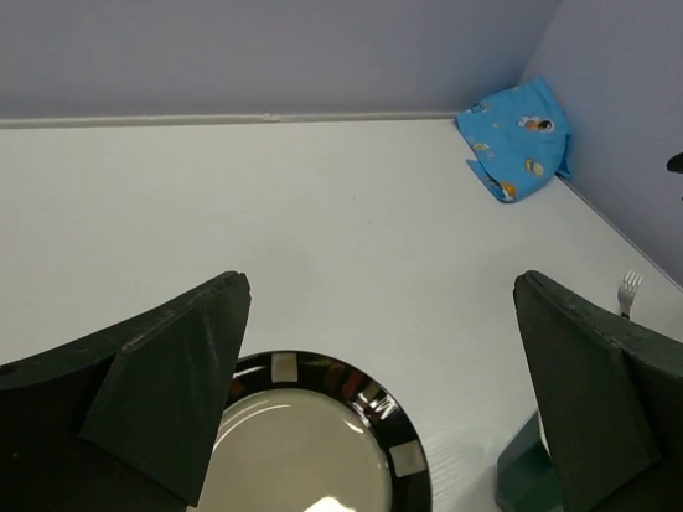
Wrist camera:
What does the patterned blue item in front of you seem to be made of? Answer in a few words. Printed fabric.
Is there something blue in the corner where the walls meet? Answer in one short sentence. Yes, there is a blue item in the corner.
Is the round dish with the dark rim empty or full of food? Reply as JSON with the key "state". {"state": "empty"}
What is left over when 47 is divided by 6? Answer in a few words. A remainder of 5.
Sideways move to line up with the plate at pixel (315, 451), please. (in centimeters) 6.5 centimeters left, roughly.
